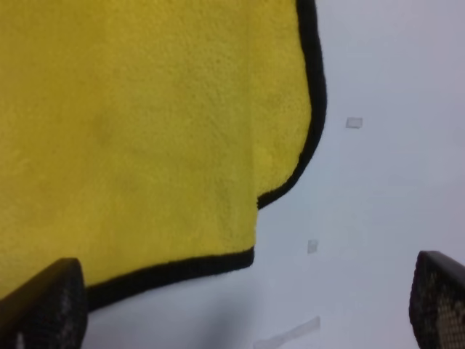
Give the two-axis move, ignoring depth, that centers the gripper on the yellow towel seen at (154,115). Round it.
4 cm left and 3 cm up to line up with the yellow towel seen at (154,115).

What's the depth to the yellow towel seen at (154,115)? Round it.
Depth: 18 cm.

